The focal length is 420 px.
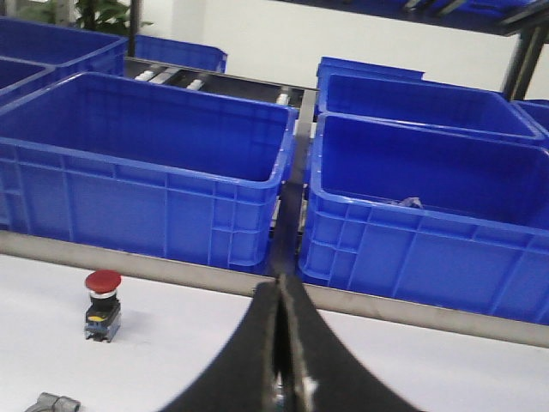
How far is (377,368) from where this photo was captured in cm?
50.9

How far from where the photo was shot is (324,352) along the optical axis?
0.255ft

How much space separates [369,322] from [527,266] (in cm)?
21.2

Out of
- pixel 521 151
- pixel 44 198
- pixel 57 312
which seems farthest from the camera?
pixel 521 151

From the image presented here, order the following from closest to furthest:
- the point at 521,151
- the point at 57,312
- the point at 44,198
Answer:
1. the point at 57,312
2. the point at 44,198
3. the point at 521,151

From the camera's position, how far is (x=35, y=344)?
0.474 m

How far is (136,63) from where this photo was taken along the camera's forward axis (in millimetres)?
1444

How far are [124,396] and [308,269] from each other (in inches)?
10.92

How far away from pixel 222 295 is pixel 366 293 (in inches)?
7.99

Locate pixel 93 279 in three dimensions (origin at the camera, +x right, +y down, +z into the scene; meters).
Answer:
(-0.197, 0.092, 0.472)

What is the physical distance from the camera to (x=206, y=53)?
80.72 inches

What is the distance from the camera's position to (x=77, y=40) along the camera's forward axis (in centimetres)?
109.5

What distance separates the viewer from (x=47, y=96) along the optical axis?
28.00 inches

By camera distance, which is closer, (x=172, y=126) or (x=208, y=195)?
(x=208, y=195)

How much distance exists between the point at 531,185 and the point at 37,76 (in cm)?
89.9

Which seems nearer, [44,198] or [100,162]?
[100,162]

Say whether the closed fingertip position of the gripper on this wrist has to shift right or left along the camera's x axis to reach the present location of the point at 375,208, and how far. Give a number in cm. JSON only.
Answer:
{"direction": "right", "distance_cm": 12.5}

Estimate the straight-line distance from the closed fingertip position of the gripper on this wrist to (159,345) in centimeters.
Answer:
42.6

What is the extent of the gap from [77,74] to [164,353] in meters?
0.565

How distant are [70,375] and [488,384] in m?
0.473

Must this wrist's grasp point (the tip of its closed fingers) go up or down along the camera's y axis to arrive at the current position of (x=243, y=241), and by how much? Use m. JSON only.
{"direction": "down", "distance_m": 0.030}

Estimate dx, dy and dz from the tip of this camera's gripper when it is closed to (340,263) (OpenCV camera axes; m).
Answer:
(0.091, 0.059, 0.459)

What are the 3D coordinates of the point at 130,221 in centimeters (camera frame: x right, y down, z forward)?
(-19.6, 3.6, 59.0)

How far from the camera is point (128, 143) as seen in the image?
856 mm

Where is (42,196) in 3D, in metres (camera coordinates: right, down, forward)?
(-0.316, 0.001, 0.587)

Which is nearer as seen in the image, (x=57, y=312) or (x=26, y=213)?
(x=57, y=312)

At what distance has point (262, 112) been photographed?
2.608ft
